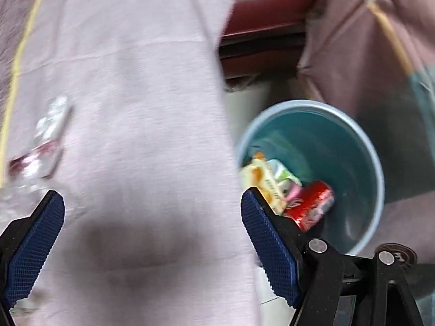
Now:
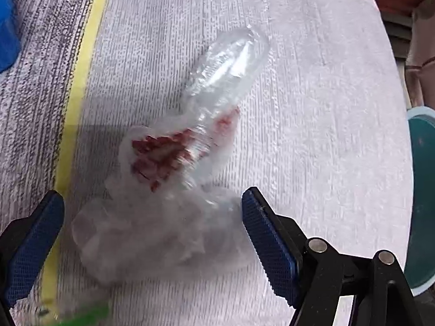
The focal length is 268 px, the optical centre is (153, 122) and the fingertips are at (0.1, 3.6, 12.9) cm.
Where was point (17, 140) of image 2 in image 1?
out of view
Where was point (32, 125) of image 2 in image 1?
out of view
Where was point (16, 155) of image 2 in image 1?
out of view
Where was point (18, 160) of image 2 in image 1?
out of view
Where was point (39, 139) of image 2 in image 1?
out of view
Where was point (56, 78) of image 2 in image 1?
out of view
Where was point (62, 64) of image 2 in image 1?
out of view
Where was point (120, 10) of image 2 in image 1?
[21, 98]
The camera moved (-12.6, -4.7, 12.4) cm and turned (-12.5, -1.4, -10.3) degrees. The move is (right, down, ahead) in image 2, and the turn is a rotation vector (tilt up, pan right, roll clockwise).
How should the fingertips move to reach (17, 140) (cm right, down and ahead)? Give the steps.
In image 1: out of view, so can't triangulate
Estimated depth ≈ 16.2 cm
Right of the camera ≈ -9.1 cm
Down from the camera ≈ 1.2 cm
Offset = (right, down, depth) - fingertips = (-9.1, 1.2, 16.2) - (0.1, 3.6, 12.9) = (-9.2, -2.4, 3.3) cm
Would the fingertips close on that exact spot? no
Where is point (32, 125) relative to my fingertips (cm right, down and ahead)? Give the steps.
In image 1: out of view, so can't triangulate
Estimated depth ≈ 16.4 cm
Right of the camera ≈ -7.9 cm
Down from the camera ≈ 0.2 cm
Offset = (right, down, depth) - fingertips = (-7.9, 0.2, 16.4) - (0.1, 3.6, 12.9) = (-8.0, -3.4, 3.5) cm
Would the fingertips close on that exact spot? no
